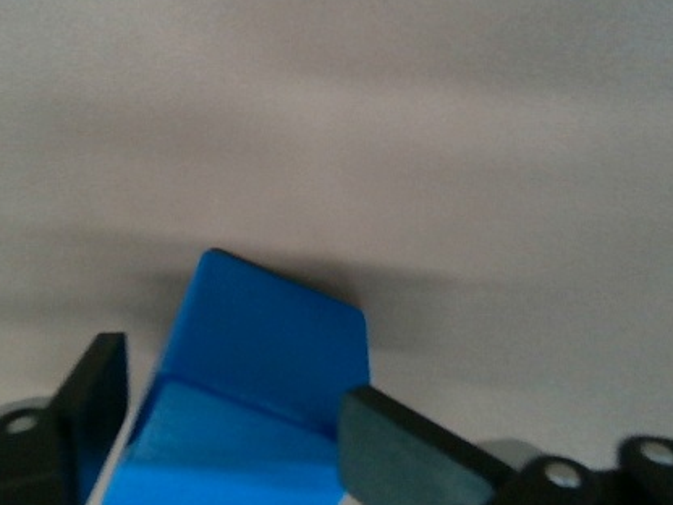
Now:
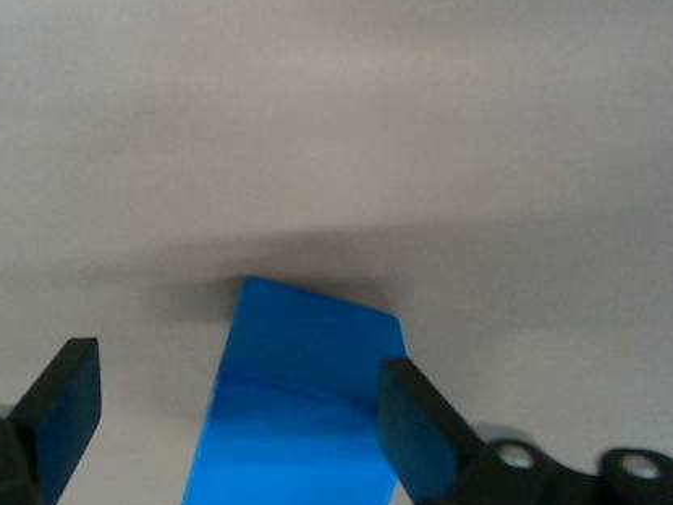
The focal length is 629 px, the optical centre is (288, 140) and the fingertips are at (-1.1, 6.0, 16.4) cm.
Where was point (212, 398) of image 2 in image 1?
[147, 398]
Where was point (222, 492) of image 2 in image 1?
[152, 501]
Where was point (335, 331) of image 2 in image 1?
[298, 325]
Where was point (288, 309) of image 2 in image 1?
[250, 295]
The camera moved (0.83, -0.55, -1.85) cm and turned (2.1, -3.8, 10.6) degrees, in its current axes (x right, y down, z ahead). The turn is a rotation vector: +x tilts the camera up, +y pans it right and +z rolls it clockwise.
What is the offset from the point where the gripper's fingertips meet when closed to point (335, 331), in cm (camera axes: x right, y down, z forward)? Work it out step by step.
In image 1: (298, 325)
Lens distortion: small
With the camera's turn undone = (298, 325) rotated by (-2.1, 3.8, -10.6) degrees = (377, 342)
Disparity in x = 377 - 335 = 42 px
Pixels from centre = 377 - 288 = 89 px
Depth = (focal length * move right - pixels from centre * move ahead) / disparity = (629 * 0.83 - 89 * (-1.85)) / 42 = (522.07 - (-164.65)) / 42 = 686.72 / 42 = 16.4 cm
Right of the camera = (x - centre x) * depth / focal length = (335 - 288) * 16.4 / 629 = 1.2 cm
Down from the camera = (y - centre y) * depth / focal length = (331 - 140) * 16.4 / 629 = 5.0 cm
From the fingertips = (right, down, depth) - fingertips = (1.2, 5.0, 16.4) - (-1.1, 6.0, 16.4) = (2.3, -1.0, 0.0) cm
Between the fingers? maybe
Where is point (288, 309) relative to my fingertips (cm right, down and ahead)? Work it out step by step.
In image 1: (250, 295)
Lens distortion: small
With the camera's turn undone = (250, 295) rotated by (-2.1, 3.8, -10.6) degrees = (323, 320)
Disparity in x = 323 - 288 = 35 px
Pixels from centre = 323 - 288 = 35 px
Depth = (focal length * move right - pixels from centre * move ahead) / disparity = (629 * 0.83 - 35 * (-1.85)) / 35 = (522.07 - (-64.75)) / 35 = 586.82 / 35 = 16.8 cm
Right of the camera = (x - centre x) * depth / focal length = (288 - 288) * 16.8 / 629 = 0.0 cm
Down from the camera = (y - centre y) * depth / focal length = (309 - 140) * 16.8 / 629 = 4.5 cm
From the fingertips = (right, down, depth) - fingertips = (0.0, 4.5, 16.8) - (-1.1, 6.0, 16.4) = (1.1, -1.5, 0.4) cm
Between the fingers? maybe
